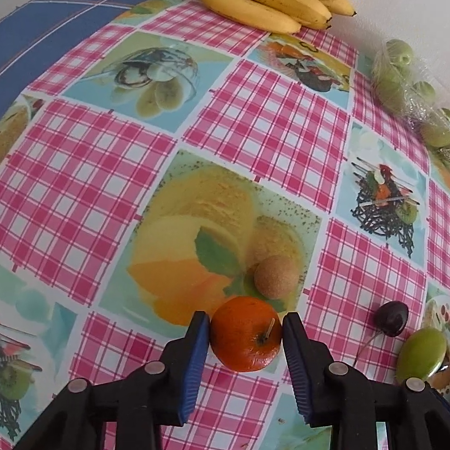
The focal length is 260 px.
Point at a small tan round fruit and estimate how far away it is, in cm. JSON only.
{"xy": [276, 276], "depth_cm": 14.1}
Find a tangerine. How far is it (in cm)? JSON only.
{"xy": [242, 343], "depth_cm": 10.5}
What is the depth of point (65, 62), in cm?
15.5
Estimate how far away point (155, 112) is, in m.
0.166
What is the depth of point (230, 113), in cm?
18.3
